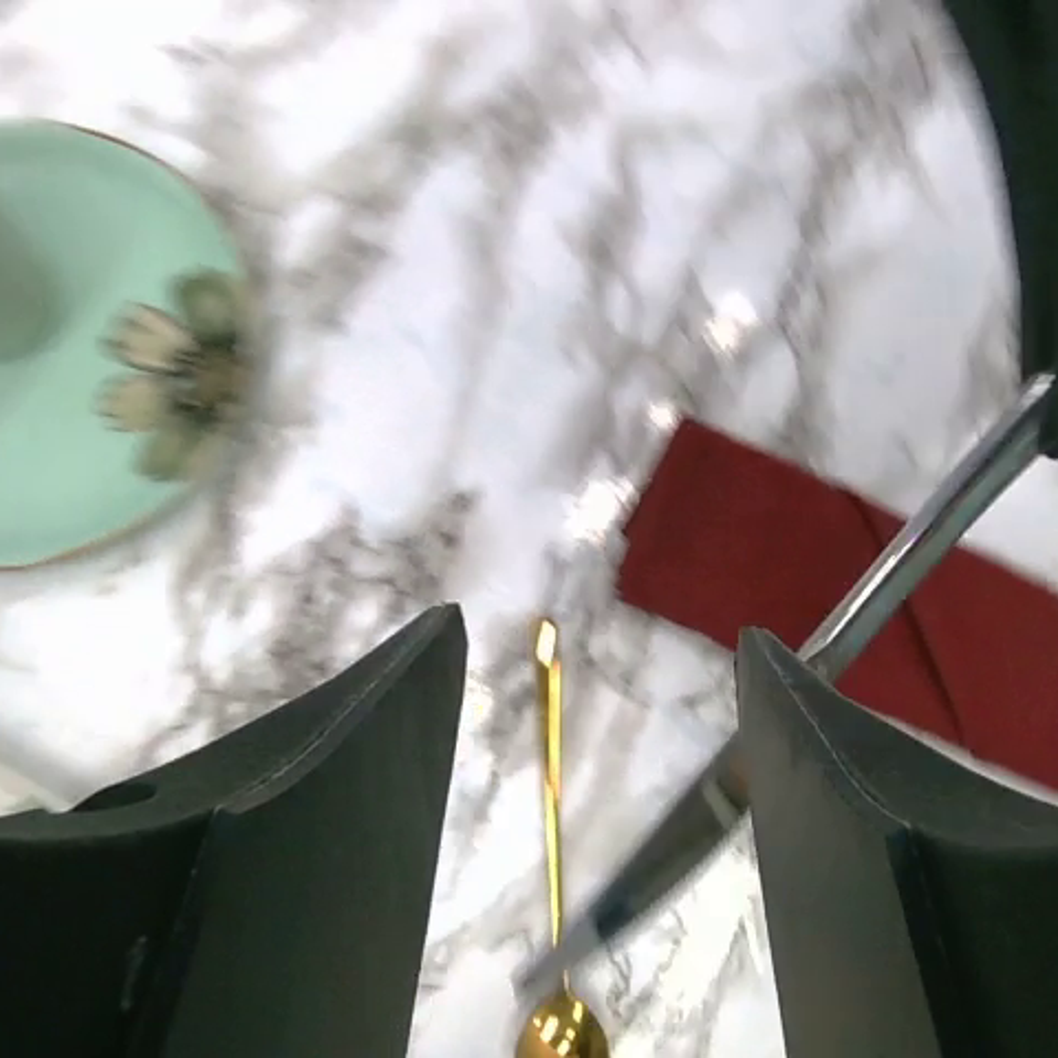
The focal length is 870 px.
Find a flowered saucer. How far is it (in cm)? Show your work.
Position in the image: (54, 450)
Endpoints: (83, 131), (83, 549)
Size in the image = 549 - 131 = 418 px
Actual size ≈ 18.9 cm
Distance = focal length · actual size / size in the image = 870 · 18.9 / 418 = 39.3 cm
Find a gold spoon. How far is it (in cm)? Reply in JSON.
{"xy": [563, 1019], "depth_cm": 36.0}
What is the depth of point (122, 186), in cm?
38.6
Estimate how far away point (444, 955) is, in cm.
36.4
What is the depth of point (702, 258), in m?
0.423
